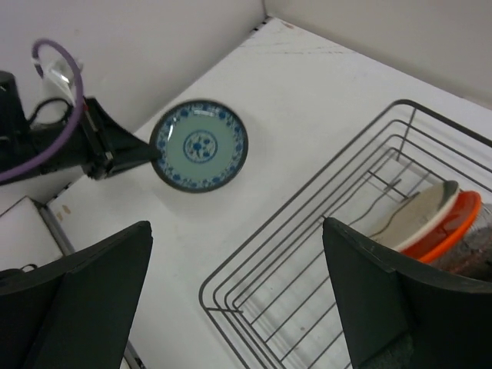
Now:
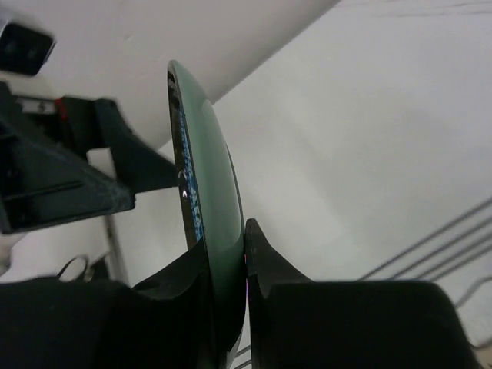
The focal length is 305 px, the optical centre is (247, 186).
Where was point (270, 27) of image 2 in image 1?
[190, 61]
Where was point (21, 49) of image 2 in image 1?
moved
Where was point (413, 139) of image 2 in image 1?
[306, 128]
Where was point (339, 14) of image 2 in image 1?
[241, 53]
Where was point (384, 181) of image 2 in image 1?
[294, 156]
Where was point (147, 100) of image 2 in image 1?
hidden
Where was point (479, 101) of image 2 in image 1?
[338, 103]
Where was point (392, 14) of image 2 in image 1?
[277, 53]
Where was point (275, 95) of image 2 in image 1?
hidden
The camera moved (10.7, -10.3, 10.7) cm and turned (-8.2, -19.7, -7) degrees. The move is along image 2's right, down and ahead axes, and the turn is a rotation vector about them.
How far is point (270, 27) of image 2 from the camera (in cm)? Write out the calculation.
Same point in image 1: (190, 61)
Lens distortion: small
Without the rotation = (190, 61) rotated by (8.2, 19.7, 7) degrees = (315, 6)
Disparity in x = 315 − 270 = 45 px
Pixels from centre = 315 − 247 = 68 px
Depth = (focal length × move right − pixels from centre × move ahead) ÷ disparity = (305 × 10.7 − 68 × 10.7) ÷ 45 = (3263.5 − 727.6) ÷ 45 = 2535.9 ÷ 45 = 56.4 cm
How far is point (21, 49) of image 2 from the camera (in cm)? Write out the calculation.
Same point in image 1: it moved, so can't triangulate
Depth by eye ≈ 23.2 cm
